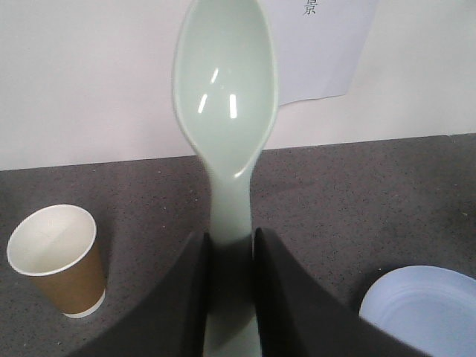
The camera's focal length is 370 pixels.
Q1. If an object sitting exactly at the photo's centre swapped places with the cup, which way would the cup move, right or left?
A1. right

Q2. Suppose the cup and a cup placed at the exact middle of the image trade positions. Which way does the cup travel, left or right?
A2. right

